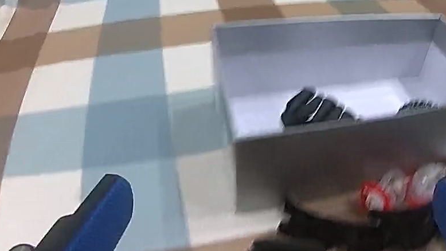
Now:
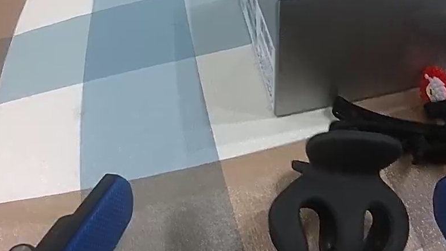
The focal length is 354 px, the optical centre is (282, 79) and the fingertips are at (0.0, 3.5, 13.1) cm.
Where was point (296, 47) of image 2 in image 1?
[253, 167]
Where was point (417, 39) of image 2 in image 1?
[362, 155]
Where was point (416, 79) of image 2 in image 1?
[359, 186]
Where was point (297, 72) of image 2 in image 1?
[255, 183]
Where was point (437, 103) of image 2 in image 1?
[372, 211]
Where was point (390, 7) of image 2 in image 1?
[338, 137]
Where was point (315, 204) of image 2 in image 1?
out of view
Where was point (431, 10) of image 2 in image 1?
[376, 136]
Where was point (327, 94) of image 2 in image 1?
[281, 198]
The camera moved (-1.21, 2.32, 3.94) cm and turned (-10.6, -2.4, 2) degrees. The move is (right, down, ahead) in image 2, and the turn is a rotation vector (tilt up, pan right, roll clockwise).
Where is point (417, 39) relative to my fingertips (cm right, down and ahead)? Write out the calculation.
Same point in image 1: (362, 155)
Lens distortion: too large to triangulate
Depth ≈ 14.1 cm
Right of the camera ≈ 5.7 cm
Down from the camera ≈ -1.7 cm
From the fingertips = (right, down, depth) - fingertips = (5.7, -1.7, 14.1) - (0.0, 3.5, 13.1) = (5.7, -5.2, 1.0) cm
Between the fingers? no
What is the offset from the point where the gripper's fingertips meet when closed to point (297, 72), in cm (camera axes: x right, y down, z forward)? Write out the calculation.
Same point in image 1: (255, 183)
Lens distortion: too large to triangulate
Depth ≈ 13.8 cm
Right of the camera = (x - centre x) * depth / focal length = (297 - 282) * 13.8 / 354 = 0.6 cm
Down from the camera = (y - centre y) * depth / focal length = (72 - 79) * 13.8 / 354 = -0.3 cm
From the fingertips = (right, down, depth) - fingertips = (0.6, -0.3, 13.8) - (0.0, 3.5, 13.1) = (0.6, -3.8, 0.7) cm
Between the fingers? no
